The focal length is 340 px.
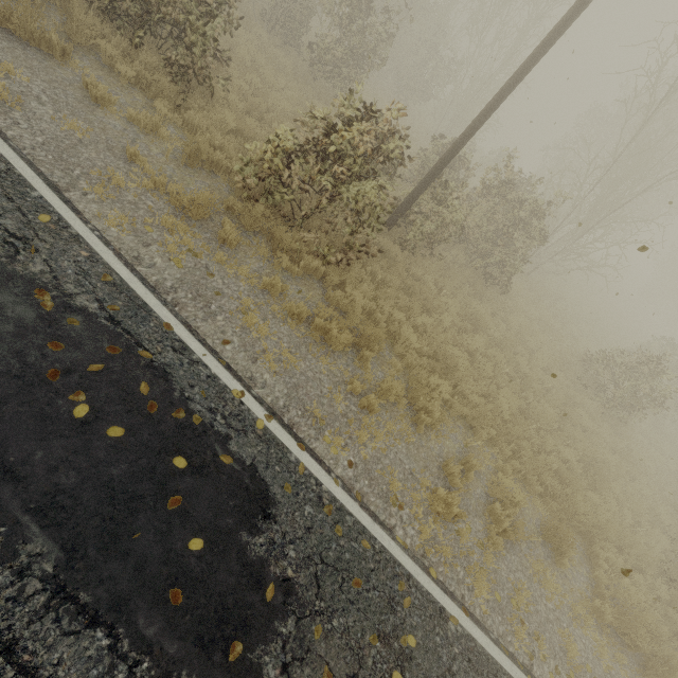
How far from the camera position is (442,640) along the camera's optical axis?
4383 mm

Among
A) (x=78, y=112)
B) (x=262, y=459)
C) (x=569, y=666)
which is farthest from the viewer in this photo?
(x=78, y=112)

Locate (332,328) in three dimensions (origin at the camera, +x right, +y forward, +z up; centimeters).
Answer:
(-13, 633, 19)

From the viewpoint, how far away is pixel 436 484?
20.0 feet

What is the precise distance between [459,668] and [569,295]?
23.0 meters

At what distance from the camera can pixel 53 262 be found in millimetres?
4172

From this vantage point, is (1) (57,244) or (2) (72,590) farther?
(1) (57,244)

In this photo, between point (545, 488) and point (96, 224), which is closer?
point (96, 224)

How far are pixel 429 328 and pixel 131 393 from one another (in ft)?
22.3

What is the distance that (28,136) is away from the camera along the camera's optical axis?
5.16 metres

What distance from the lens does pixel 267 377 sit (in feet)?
17.3

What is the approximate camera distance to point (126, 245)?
509 cm

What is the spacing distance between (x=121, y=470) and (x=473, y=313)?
10.2 metres

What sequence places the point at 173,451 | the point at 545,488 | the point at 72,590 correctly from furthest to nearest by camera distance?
1. the point at 545,488
2. the point at 173,451
3. the point at 72,590

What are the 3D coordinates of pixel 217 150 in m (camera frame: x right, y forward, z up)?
(-2.64, 7.39, 4.10)

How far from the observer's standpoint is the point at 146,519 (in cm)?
329

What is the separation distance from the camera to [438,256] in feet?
36.8

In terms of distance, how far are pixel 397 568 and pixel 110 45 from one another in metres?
11.1

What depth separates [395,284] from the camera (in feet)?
29.6

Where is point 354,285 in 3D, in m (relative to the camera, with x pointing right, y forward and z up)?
(0.36, 7.84, 1.24)

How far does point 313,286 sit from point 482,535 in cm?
570

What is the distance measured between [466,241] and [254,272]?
9735mm

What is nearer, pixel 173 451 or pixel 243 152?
pixel 173 451
